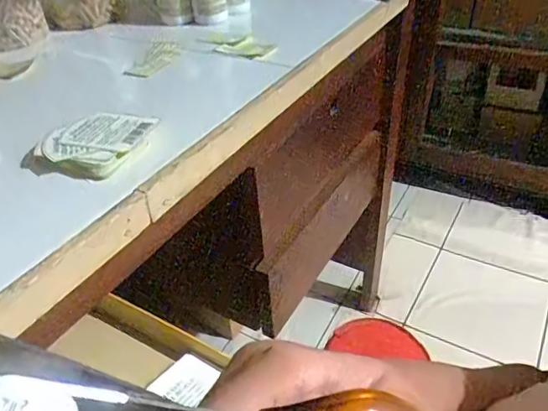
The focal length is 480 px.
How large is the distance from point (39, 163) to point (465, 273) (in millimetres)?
1187

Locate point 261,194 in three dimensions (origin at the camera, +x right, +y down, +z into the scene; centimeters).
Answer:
(-2.8, -2.5, 104.8)

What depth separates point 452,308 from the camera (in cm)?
123.6

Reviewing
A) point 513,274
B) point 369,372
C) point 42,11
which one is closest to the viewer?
point 369,372

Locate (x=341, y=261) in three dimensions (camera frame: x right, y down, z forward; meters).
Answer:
(0.163, 0.134, 1.152)

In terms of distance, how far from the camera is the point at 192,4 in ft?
1.99

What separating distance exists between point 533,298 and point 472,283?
147 millimetres

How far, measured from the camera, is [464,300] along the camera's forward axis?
4.064ft

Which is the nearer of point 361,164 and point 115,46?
point 115,46

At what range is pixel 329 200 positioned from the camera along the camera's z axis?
3.404 ft

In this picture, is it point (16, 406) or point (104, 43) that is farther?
point (104, 43)

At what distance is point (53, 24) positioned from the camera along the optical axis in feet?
2.04

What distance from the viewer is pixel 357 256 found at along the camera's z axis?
44.91 inches

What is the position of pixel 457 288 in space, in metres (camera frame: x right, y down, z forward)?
(0.484, 0.220, 1.261)

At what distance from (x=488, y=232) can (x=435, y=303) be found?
31.2cm

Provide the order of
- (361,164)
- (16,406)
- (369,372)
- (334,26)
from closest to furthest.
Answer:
(16,406) < (369,372) < (334,26) < (361,164)

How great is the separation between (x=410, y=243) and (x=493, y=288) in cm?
24.6

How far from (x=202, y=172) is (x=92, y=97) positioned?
32.2 cm

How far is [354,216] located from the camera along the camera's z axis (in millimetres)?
1070

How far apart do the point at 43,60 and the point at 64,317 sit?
34.8cm

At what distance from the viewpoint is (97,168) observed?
34.7cm

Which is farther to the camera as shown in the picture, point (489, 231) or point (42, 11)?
point (489, 231)

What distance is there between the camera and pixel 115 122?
15.26 inches
